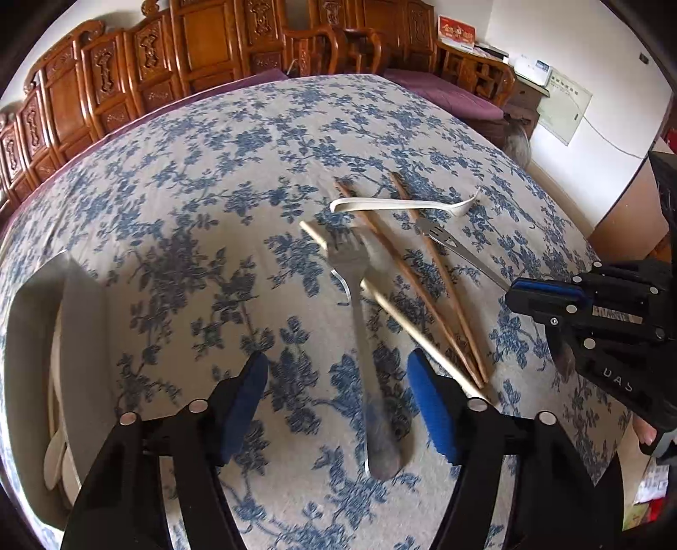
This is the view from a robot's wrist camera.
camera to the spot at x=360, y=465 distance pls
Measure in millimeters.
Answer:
The spot at x=360, y=465 sits about 120 mm away.
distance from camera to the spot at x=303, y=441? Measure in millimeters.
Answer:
About 126 mm from the camera.
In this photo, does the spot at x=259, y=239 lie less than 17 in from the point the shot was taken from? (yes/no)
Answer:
yes
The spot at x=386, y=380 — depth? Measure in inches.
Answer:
Around 5.7 in.
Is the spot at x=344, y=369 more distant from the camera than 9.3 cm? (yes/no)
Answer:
yes
